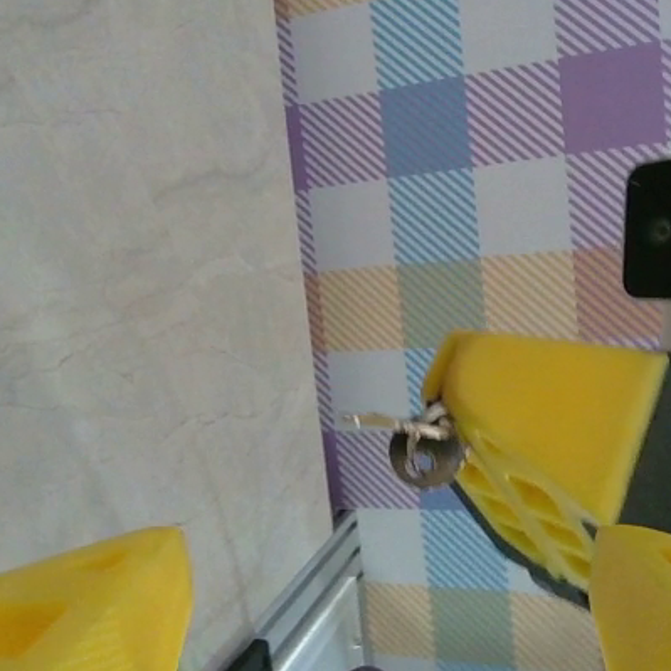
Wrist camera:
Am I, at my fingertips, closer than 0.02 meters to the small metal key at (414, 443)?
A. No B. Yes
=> A. No
